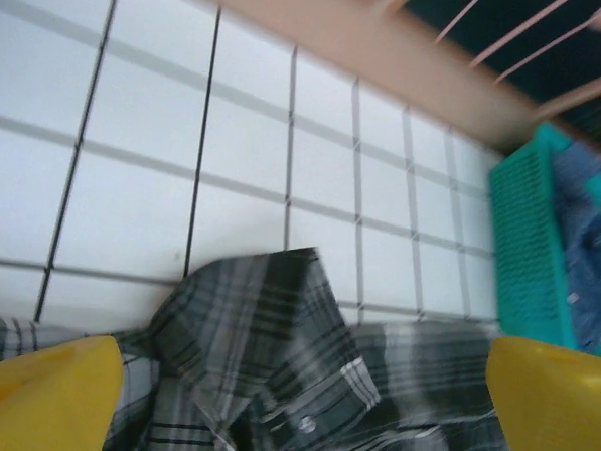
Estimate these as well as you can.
In the gripper's camera frame, the direction toward the plaid cloth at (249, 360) is down.
Aligning the claw with the button at (306, 425) in the gripper's own frame takes 0.01 m right and 0.22 m down.
From the hand's current position, the plaid cloth is to the left.
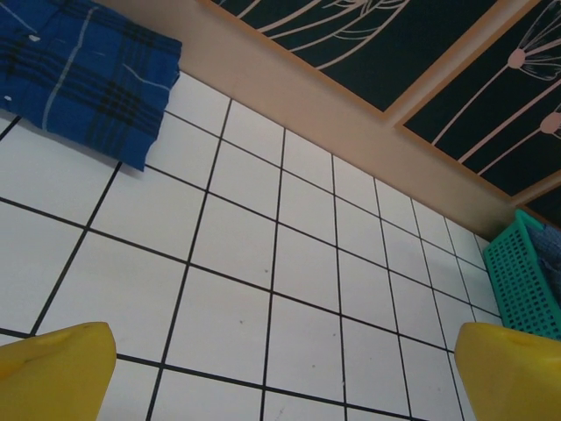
In the gripper's camera frame, the direction toward the plaid cloth at (86, 74) is up.
From the hand's current position, the plaid cloth at (86, 74) is to the left.
